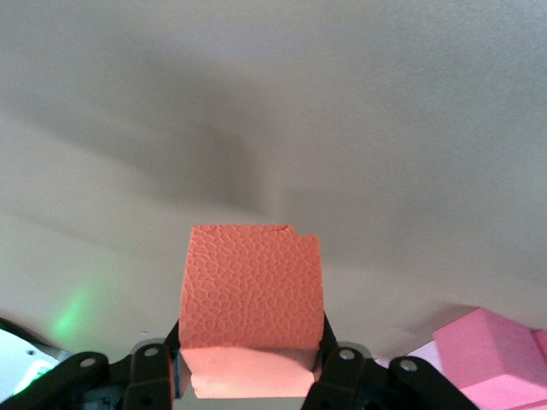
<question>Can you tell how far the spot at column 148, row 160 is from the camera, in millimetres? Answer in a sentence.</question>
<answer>The distance from the camera to the spot at column 148, row 160 is 227 millimetres.</answer>
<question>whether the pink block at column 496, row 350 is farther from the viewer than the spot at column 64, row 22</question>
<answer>Yes</answer>
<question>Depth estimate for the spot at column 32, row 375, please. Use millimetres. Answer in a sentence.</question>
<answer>Relative to the camera, the spot at column 32, row 375 sits at a depth of 447 millimetres.</answer>
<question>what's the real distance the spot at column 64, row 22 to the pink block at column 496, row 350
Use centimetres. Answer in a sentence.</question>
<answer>A string stretched from the spot at column 64, row 22 to the pink block at column 496, row 350 would measure 37.7 centimetres.</answer>
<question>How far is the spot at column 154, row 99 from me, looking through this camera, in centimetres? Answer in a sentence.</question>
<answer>The spot at column 154, row 99 lies at roughly 19.6 centimetres from the camera.</answer>
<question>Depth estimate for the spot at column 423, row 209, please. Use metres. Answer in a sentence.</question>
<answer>Along the camera's viewing axis, the spot at column 423, row 209 is 0.229 metres out.</answer>
